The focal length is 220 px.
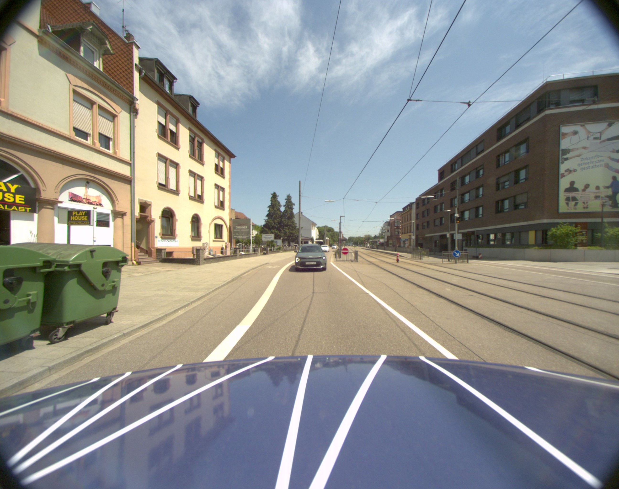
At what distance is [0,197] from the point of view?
7383 mm

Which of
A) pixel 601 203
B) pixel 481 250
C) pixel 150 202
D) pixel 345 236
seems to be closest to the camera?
pixel 150 202

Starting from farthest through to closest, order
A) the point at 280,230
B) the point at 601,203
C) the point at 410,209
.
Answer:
the point at 410,209
the point at 280,230
the point at 601,203

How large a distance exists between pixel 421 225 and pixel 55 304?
6283 cm

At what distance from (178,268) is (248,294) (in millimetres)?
7951

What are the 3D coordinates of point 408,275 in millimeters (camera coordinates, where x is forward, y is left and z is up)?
(11611, -5199, -1529)

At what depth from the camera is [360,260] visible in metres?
21.3

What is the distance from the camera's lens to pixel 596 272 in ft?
44.4

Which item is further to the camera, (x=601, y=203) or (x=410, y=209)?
(x=410, y=209)

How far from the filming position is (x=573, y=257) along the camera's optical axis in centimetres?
1921

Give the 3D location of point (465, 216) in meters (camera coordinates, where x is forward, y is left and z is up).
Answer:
(35.77, -25.49, 5.03)

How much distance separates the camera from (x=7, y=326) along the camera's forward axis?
106 inches

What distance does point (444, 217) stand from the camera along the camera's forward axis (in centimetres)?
4445

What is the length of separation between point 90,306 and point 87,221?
6.04 metres

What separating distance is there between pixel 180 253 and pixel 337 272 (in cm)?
1181

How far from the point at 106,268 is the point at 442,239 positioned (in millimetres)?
51357

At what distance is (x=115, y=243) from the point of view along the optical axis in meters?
11.4

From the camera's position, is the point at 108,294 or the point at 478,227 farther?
the point at 478,227

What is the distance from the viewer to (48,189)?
8619 millimetres

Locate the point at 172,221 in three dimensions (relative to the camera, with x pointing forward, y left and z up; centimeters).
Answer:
(1555, 992, 182)

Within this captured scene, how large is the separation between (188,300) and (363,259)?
1925 centimetres

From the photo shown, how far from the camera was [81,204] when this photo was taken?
392 inches

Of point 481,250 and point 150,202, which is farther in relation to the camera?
point 481,250
